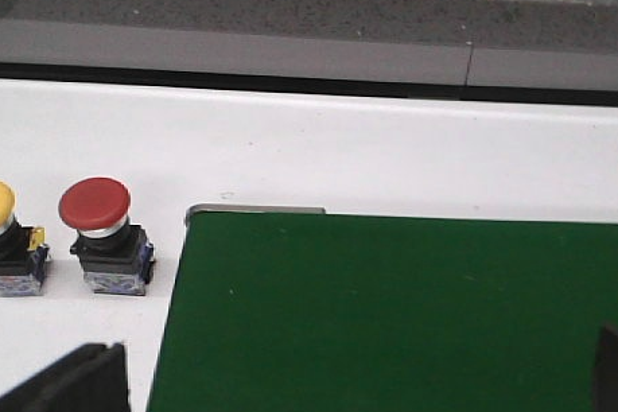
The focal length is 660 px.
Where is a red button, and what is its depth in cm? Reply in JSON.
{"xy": [96, 202], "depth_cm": 37.2}
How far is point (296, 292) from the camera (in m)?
0.34
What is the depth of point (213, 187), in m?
0.48
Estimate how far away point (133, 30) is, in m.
0.51
